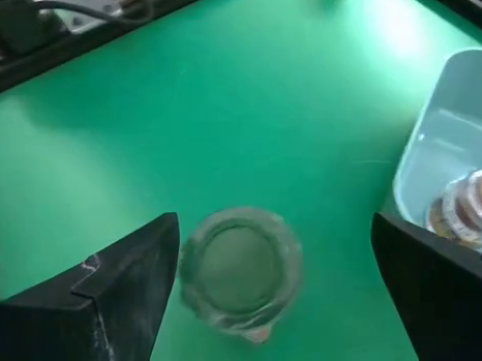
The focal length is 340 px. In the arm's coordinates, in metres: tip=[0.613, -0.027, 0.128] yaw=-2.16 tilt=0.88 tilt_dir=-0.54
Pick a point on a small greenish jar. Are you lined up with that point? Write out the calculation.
Small greenish jar: pixel (237, 267)
Where the gripper would land if it went straight down: (282, 245)
Error right in the image ≈ -0.017 m
Error up in the image ≈ -0.008 m
Image right, in the arm's axes = (cos(yaw), sin(yaw)) = (cos(-2.16), sin(-2.16)) = (-0.556, -0.831)
Image up, in the arm's axes = (-sin(yaw), cos(yaw)) = (0.831, -0.556)
Move = error right · image right + error up · image up = -0.017 · (-0.556, -0.831) + (-0.008) · (0.831, -0.556) = (0.003, 0.019) m
Goal = tip + move = (0.613, -0.027) + (0.003, 0.019) = (0.616, -0.008) m
Length of the move = √(0.003² + 0.019²) = 0.019 m
Lined up (within 0.02 m)? 0.019 < 0.02, so yes
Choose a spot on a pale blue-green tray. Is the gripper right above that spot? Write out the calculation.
Pale blue-green tray: pixel (460, 133)
Where the gripper would land if it went straight down: (282, 245)
Error right in the image ≈ 0.152 m
Error up in the image ≈ 0.124 m
Image right, in the arm's axes = (cos(yaw), sin(yaw)) = (cos(-2.16), sin(-2.16)) = (-0.556, -0.831)
Image up, in the arm's axes = (-sin(yaw), cos(yaw)) = (0.831, -0.556)
Move = error right · image right + error up · image up = 0.152 · (-0.556, -0.831) + 0.124 · (0.831, -0.556) = (0.019, -0.195) m
Goal = tip + move = (0.613, -0.027) + (0.019, -0.195) = (0.632, -0.222) m
Length of the move = √(0.019² + (-0.195)²) = 0.196 m
Lined up (within 0.02 m)? 0.196 ≥ 0.02, so no
